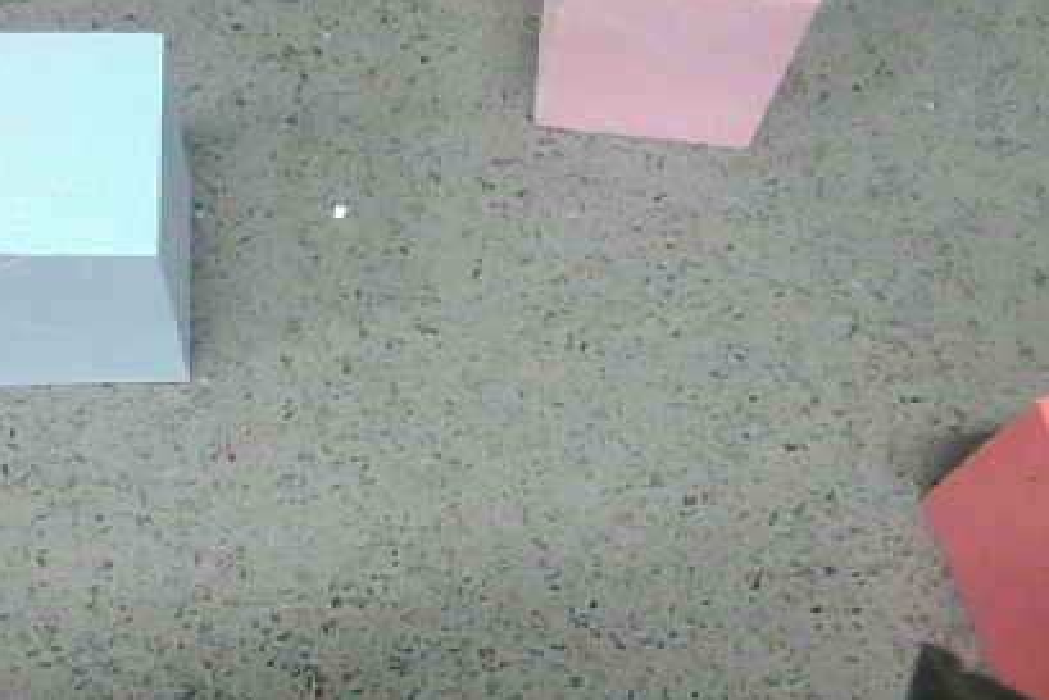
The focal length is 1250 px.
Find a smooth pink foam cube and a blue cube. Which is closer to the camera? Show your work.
Smooth pink foam cube: pixel (678, 11), depth ≈ 31.4 cm
Blue cube: pixel (26, 237), depth ≈ 26.6 cm
Depths: 26.6 < 31.4
Closer: blue cube
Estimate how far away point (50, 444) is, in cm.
31.3
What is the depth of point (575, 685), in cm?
29.8
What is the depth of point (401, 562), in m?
0.307
